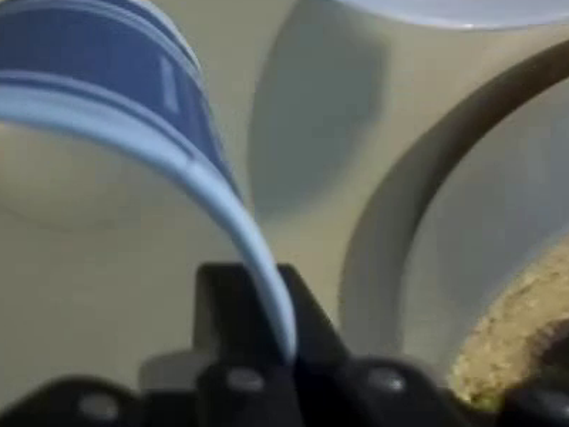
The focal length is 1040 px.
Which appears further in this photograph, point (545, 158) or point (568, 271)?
point (568, 271)

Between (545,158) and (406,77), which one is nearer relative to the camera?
(545,158)

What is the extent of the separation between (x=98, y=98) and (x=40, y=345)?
3.58 inches

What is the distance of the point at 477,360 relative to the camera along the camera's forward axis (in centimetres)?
41.5

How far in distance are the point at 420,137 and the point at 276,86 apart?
0.056 metres

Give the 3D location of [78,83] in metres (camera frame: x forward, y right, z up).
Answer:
(0.148, -0.029, 0.019)

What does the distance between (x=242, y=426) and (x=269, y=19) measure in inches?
11.17

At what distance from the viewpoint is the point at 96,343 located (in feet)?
0.718

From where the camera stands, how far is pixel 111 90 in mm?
152

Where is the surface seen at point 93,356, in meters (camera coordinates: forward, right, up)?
(0.214, -0.040, -0.030)

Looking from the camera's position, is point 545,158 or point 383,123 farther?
point 383,123

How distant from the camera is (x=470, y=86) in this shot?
39.7cm

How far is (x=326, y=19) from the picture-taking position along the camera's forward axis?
1.269ft

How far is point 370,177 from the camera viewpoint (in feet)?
1.353

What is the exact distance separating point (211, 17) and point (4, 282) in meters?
0.181

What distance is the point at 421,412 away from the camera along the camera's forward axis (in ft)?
0.415

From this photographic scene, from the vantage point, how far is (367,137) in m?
0.406

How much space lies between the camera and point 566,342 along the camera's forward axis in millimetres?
411

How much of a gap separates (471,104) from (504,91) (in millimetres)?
12

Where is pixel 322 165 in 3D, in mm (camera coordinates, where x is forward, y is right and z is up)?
(411, 13, 18)

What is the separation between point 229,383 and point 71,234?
0.136m
